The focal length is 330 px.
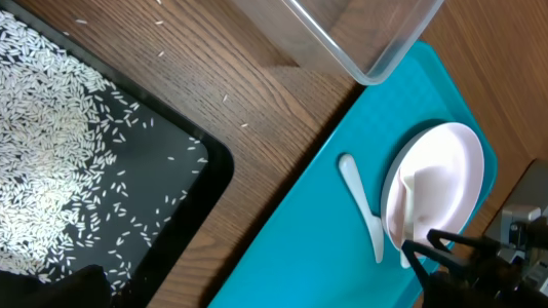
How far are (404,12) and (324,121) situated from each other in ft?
0.417

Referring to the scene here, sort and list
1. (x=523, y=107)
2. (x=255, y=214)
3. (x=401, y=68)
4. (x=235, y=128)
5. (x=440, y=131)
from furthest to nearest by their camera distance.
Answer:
1. (x=523, y=107)
2. (x=440, y=131)
3. (x=401, y=68)
4. (x=255, y=214)
5. (x=235, y=128)

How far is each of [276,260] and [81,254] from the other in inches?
7.63

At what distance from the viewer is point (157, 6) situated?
259 millimetres

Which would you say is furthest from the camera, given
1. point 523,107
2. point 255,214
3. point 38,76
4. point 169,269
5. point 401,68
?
point 523,107

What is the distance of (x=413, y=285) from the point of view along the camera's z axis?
1.617ft

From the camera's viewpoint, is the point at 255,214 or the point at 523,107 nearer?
the point at 255,214

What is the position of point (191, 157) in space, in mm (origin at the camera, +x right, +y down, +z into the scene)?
(-74, 3, 296)

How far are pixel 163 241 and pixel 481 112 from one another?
0.458 m

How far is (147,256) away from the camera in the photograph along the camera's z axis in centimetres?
29.6

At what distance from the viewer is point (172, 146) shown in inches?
11.28

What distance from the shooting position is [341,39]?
34.4cm

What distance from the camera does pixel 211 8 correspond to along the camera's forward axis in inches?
10.94

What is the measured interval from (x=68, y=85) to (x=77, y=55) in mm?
23

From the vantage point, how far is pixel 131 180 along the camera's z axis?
0.277 meters

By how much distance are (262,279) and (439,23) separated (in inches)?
14.32

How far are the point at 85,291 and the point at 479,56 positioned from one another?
51.6 cm

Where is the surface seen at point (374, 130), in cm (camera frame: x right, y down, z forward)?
(11.5, -2.6, 38.8)

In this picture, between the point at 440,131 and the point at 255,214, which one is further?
the point at 440,131

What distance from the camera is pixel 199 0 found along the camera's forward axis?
0.272 metres

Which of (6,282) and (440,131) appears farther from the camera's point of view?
(440,131)

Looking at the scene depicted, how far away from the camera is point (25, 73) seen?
22.7 centimetres

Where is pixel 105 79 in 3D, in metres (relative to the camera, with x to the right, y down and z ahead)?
(-0.128, -0.056, 0.251)
